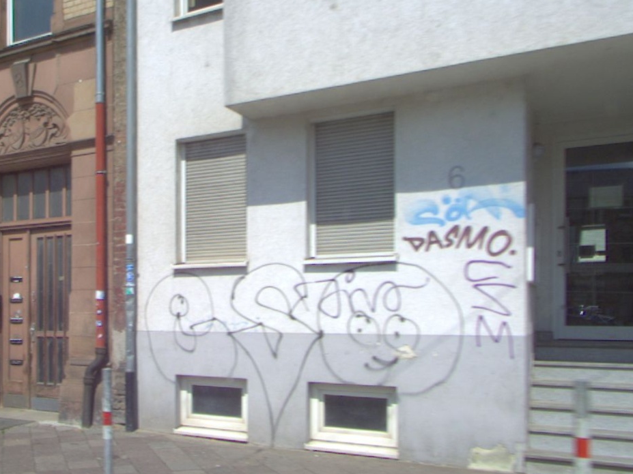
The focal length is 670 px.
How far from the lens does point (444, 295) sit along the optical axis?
6.66 meters

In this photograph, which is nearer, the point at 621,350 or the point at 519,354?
the point at 519,354

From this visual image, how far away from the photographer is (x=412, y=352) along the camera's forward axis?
670 cm

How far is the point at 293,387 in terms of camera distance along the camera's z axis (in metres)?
7.02

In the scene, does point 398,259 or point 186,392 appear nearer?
point 398,259

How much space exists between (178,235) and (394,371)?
113 inches

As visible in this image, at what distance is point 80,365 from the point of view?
314 inches

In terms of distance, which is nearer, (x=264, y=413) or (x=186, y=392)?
(x=264, y=413)

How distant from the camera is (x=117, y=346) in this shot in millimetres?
7869

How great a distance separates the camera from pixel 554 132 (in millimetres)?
8244

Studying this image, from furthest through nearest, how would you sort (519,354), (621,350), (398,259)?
(621,350), (398,259), (519,354)

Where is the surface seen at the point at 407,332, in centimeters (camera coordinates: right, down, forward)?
(86, 90, 674)

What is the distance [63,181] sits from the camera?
873 centimetres

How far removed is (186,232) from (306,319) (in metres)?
1.81

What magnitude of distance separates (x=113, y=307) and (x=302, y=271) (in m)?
2.50

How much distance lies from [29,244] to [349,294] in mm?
4750

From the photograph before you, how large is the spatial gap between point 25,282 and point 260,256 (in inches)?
149

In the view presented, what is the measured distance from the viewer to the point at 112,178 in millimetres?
8114

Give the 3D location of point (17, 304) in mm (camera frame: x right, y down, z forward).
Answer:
(-4247, 895, 8962)

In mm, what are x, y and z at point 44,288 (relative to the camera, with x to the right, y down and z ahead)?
(-4426, 785, 10390)

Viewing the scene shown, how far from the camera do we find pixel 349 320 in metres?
6.94

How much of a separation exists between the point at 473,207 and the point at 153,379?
12.9 ft

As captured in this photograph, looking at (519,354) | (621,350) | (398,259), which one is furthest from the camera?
(621,350)
